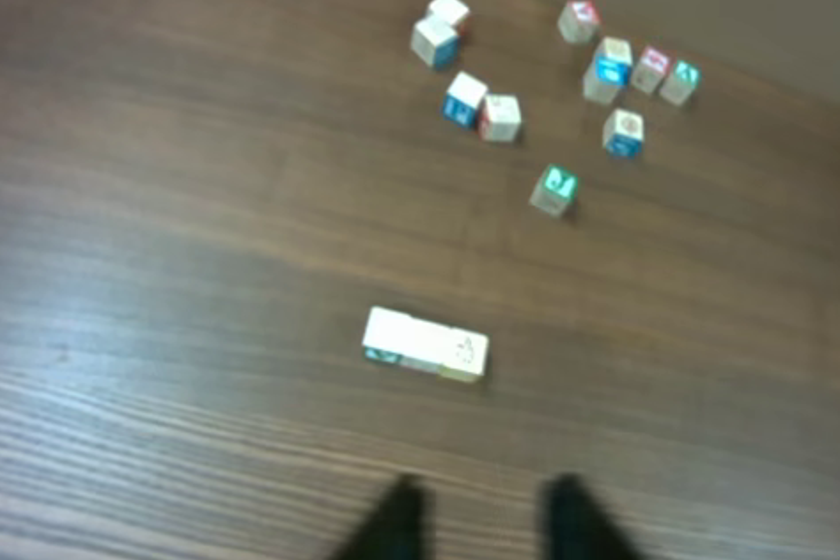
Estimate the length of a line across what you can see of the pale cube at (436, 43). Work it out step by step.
Physical span ≈ 4.6 cm
Edge pixels: (417, 23), (452, 59)
Span in the image = √((452 - 417)² + (59 - 23)²) = 50 px
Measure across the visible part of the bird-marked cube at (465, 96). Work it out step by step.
Physical span ≈ 4.3 cm
Edge pixels: (453, 121), (475, 79)
Span in the image = √((475 - 453)² + (121 - 79)²) = 47 px
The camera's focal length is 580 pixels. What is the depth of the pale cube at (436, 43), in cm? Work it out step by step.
Distance = focal length × physical span / span in the image = 580 × 4.6 / 50 = 53.4 cm
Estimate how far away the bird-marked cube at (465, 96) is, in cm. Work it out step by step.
Distance = focal length × physical span / span in the image = 580 × 4.3 / 47 = 53.1 cm
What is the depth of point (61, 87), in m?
0.45
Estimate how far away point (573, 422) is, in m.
0.47
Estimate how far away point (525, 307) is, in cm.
49.4
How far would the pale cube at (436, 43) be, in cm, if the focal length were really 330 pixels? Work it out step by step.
Distance = focal length × physical span / span in the image = 330 × 4.6 / 50 = 30.4 cm
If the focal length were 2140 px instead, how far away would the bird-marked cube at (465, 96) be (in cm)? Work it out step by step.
Distance = focal length × physical span / span in the image = 2140 × 4.3 / 47 = 195.8 cm
